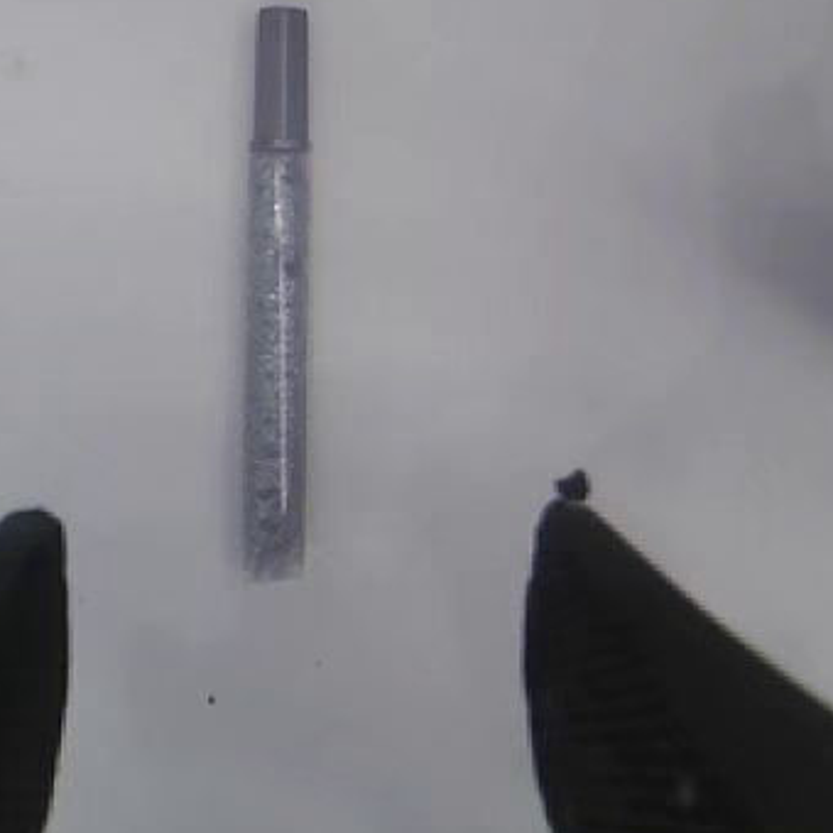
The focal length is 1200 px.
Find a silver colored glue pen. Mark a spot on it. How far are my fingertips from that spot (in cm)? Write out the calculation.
Where the fingertips would meet: pixel (303, 632), depth ≈ 12.0 cm
Silver colored glue pen: pixel (278, 216), depth ≈ 27.0 cm
Forward = object depth - fingertip depth = 27.0 - 12.0 = 15.0 cm
Right of the fingertips ≈ -0.2 cm
Down from the fingertips ≈ -4.9 cm
Distance = √(forward² + right² + down²) = √(15.0² + (-0.2)² + (-4.9)²) = 15.8 cm
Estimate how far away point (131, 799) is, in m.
0.28
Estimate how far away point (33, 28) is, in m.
0.27
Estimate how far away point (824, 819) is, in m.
0.07
